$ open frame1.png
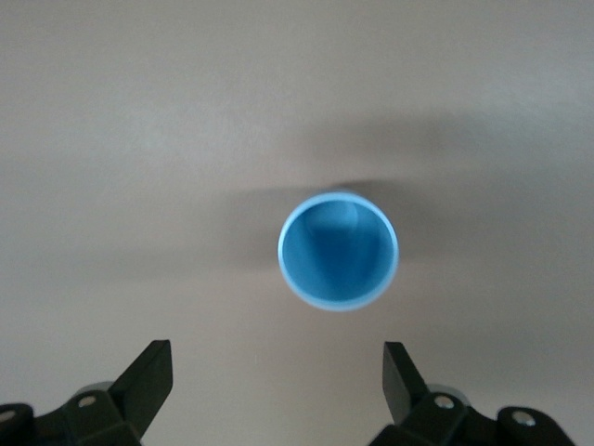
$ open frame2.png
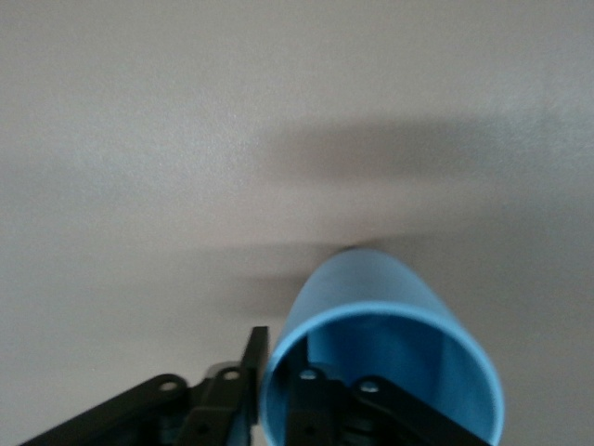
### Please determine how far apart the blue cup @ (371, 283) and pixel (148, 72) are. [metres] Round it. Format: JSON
{"answer_m": 0.16}

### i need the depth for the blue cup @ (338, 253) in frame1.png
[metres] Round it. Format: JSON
{"answer_m": 0.33}

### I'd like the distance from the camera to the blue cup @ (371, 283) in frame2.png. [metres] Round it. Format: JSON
{"answer_m": 0.14}

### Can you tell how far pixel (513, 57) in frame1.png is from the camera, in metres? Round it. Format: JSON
{"answer_m": 0.29}

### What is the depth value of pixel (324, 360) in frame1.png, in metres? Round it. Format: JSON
{"answer_m": 0.37}

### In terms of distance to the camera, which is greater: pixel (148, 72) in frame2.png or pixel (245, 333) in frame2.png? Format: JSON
{"answer": "pixel (245, 333) in frame2.png"}

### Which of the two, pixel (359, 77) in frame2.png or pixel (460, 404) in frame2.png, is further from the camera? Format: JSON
{"answer": "pixel (359, 77) in frame2.png"}

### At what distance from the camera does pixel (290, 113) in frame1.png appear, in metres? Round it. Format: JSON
{"answer_m": 0.31}

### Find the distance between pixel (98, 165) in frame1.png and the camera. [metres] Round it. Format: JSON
{"answer_m": 0.32}

